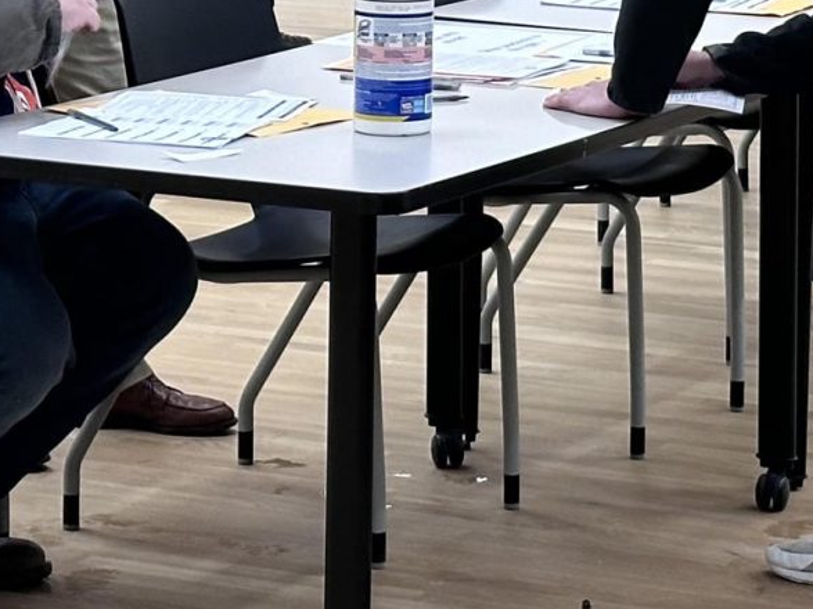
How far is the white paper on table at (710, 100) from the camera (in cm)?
376.2
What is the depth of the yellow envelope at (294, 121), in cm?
359.5
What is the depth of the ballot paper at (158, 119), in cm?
359.2
